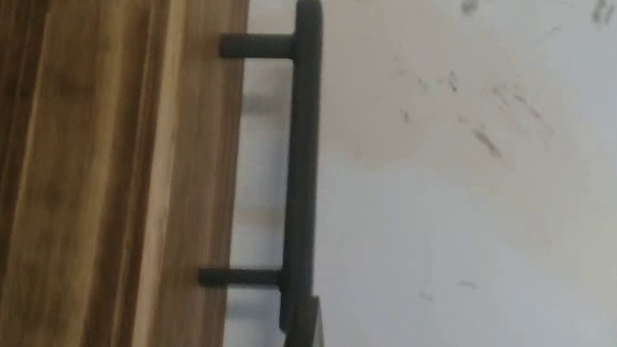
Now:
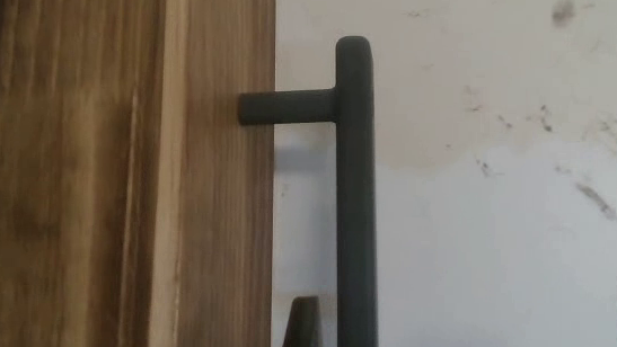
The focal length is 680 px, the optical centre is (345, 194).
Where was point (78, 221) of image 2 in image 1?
[107, 85]
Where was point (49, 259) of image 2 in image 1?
[83, 110]
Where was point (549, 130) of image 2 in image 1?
[455, 90]
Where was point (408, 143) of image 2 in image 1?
[348, 95]
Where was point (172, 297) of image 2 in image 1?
[169, 149]
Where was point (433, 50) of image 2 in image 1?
[371, 26]
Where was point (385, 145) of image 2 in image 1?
[330, 96]
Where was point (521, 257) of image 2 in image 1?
[429, 182]
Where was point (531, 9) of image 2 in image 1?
[447, 1]
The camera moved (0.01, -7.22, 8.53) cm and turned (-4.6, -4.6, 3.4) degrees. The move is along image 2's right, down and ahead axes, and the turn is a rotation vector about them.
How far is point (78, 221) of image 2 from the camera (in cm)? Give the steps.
Same point in image 1: (107, 85)
Lens distortion: small
With the camera's turn undone = (107, 85) rotated by (4.6, 4.6, -3.4) degrees = (156, 44)
Parallax in y = 44 − 221 = -177 px
Pixels from centre = 44 − 194 = -150 px
Depth = (focal length × move down − pixels from centre × move ahead) ÷ parallax = (680 × (-7.22) − (-150) × 8.53) ÷ (-177) = (-4909.6 − (-1279.5)) ÷ (-177) = -3630.1 ÷ (-177) = 20.5 cm
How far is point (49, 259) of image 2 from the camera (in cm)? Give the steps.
Same point in image 1: (83, 110)
Lens distortion: small
With the camera's turn undone = (83, 110) rotated by (4.6, 4.6, -3.4) degrees = (135, 71)
Parallax in y = 71 − 259 = -188 px
Pixels from centre = 71 − 194 = -123 px
Depth = (focal length × move down − pixels from centre × move ahead) ÷ parallax = (680 × (-7.22) − (-123) × 8.53) ÷ (-188) = (-4909.6 − (-1049.19)) ÷ (-188) = -3860.41 ÷ (-188) = 20.5 cm
